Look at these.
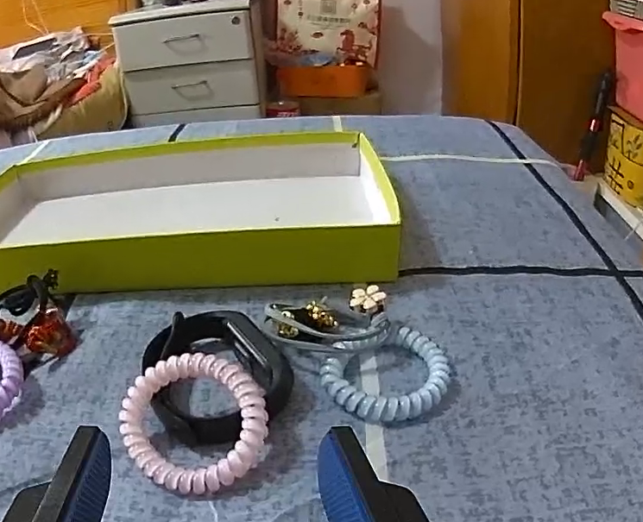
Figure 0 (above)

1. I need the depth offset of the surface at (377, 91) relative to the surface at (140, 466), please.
Just about 156.0 cm.
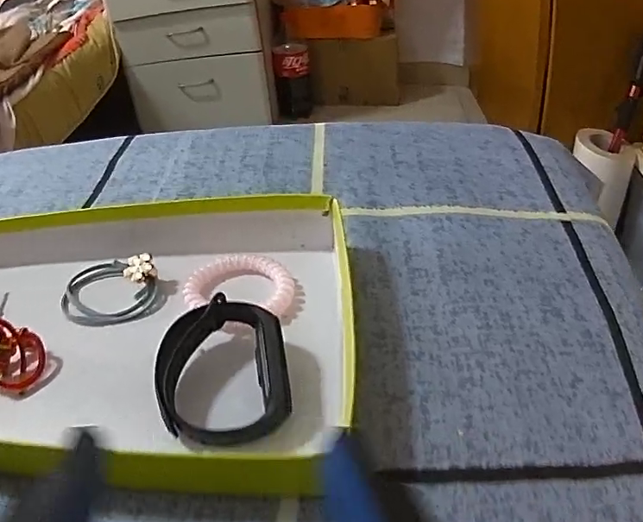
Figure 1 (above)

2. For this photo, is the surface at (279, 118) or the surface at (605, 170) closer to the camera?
I'd say the surface at (605, 170).
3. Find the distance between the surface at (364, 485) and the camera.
About 8.7 cm from the camera.
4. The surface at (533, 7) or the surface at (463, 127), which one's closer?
The surface at (463, 127) is nearer.
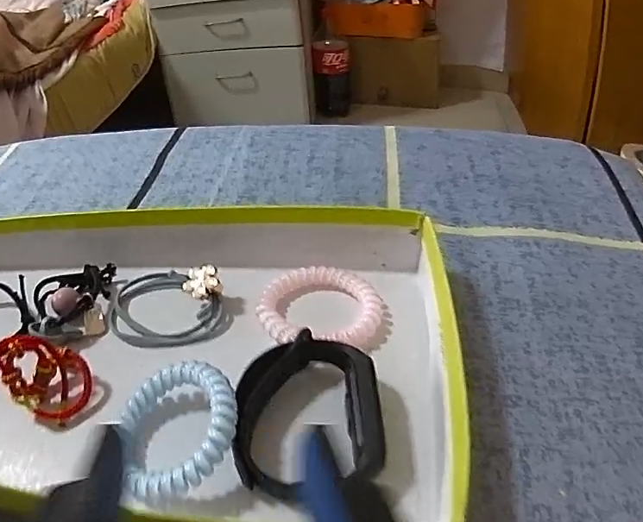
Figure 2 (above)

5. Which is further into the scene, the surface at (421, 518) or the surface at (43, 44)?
The surface at (43, 44).
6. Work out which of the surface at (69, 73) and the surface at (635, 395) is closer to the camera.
The surface at (635, 395) is nearer.
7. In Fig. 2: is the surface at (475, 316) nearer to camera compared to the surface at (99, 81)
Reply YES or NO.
YES
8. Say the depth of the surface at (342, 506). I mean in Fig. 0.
Roughly 9.8 cm from the viewpoint.
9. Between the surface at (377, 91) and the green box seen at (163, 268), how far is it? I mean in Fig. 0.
It comes to 160.2 cm.
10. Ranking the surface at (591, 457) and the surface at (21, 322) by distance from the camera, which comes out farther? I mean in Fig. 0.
The surface at (21, 322) is deeper.
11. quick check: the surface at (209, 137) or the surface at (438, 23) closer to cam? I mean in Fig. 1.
That would be the surface at (209, 137).
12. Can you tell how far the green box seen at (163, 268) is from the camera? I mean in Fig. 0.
It's about 25.9 cm away.
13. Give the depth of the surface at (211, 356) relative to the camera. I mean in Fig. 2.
21.7 cm.
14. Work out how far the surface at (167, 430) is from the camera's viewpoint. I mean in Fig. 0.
Around 19.1 cm.
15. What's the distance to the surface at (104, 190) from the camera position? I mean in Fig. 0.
Depth: 38.4 cm.
